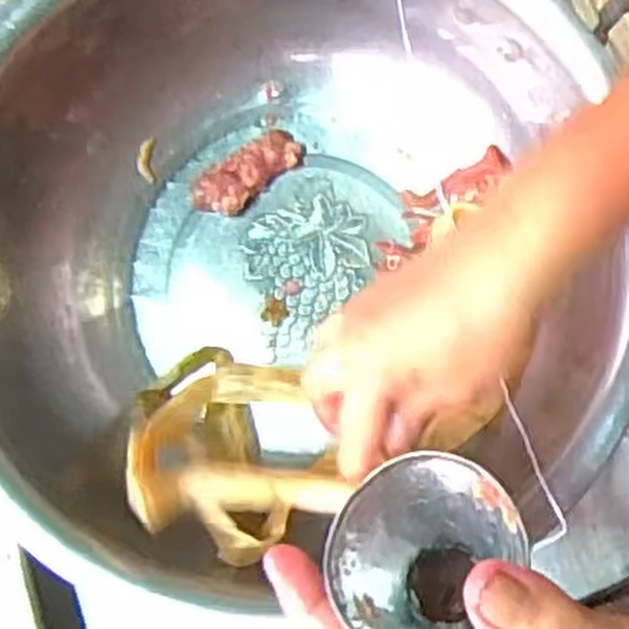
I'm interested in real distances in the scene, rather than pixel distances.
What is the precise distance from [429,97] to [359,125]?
0.185ft

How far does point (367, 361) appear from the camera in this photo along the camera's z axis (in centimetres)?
37.2

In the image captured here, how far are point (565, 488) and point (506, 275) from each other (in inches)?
5.14

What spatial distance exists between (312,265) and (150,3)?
182 mm

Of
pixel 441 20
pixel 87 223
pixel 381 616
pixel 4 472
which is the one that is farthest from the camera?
pixel 87 223

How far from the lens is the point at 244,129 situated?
581 millimetres

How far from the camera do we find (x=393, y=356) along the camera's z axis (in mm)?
367

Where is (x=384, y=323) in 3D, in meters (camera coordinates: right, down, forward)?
(0.030, 0.004, 0.365)

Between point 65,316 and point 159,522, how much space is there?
0.18 metres

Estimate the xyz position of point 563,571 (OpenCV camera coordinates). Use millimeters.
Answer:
(153, 159, 529)

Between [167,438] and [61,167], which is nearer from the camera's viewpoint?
[167,438]

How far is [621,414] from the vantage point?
0.42 m

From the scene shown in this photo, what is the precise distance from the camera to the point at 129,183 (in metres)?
0.57

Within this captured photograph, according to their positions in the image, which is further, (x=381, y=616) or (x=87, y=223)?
(x=87, y=223)

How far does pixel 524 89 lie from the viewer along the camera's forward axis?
1.641ft

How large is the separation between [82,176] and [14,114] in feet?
0.18

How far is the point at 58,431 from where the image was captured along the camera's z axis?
0.52 metres

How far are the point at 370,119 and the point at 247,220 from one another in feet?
0.34

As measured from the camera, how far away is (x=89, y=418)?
528 millimetres

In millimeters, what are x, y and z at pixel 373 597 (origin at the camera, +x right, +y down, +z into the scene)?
(17, 80, 248)

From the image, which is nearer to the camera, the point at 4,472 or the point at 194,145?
the point at 4,472

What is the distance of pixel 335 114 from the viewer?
580 millimetres

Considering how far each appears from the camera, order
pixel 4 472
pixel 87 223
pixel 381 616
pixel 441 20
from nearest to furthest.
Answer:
pixel 381 616 < pixel 4 472 < pixel 441 20 < pixel 87 223
